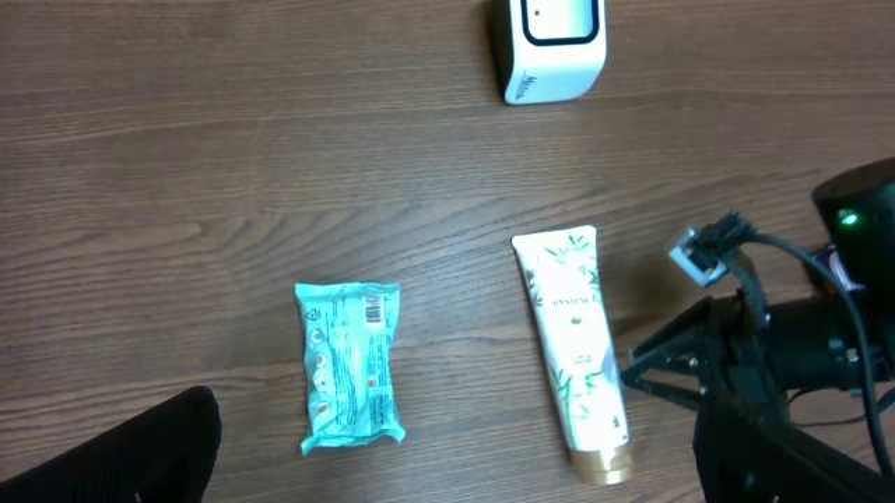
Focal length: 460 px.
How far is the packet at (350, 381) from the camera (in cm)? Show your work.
Real size ≈ 12.8 cm
Edges: (347, 282), (352, 446)
Size in pixels = √((352 − 347)² + (446 − 282)²) = 164 px
Distance = focal length × real size ÷ size in pixels = 460 × 12.8 ÷ 164 = 35.9 cm
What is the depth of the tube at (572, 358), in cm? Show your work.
Real size ≈ 6.1 cm
Edges: (544, 363), (613, 351)
Size in pixels = √((613 − 544)² + (363 − 351)²) = 70 px
Distance = focal length × real size ÷ size in pixels = 460 × 6.1 ÷ 70 = 40.1 cm
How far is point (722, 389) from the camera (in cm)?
29.5
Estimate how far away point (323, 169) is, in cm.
40.3
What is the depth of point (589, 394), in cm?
37.6
